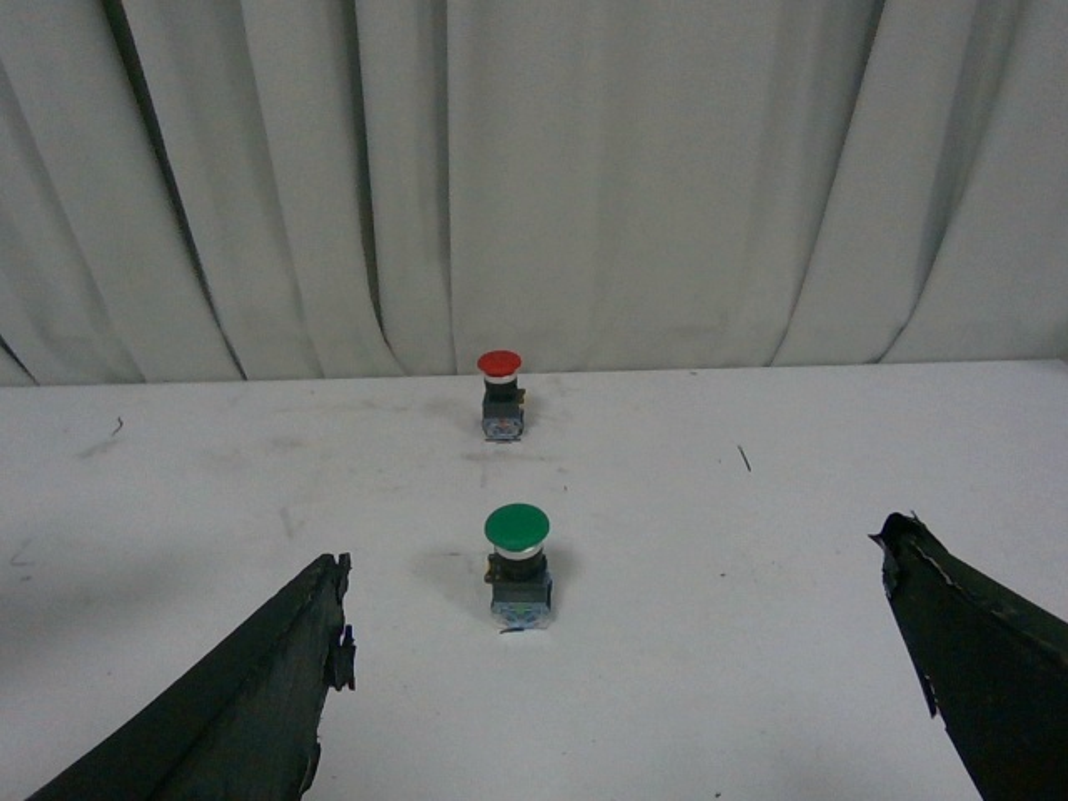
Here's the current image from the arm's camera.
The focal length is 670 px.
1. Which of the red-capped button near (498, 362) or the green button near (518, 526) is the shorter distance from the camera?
the green button
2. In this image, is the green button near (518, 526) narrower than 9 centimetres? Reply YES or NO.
YES
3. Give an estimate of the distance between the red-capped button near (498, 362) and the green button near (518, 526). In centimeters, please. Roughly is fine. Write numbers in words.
twenty-one centimetres
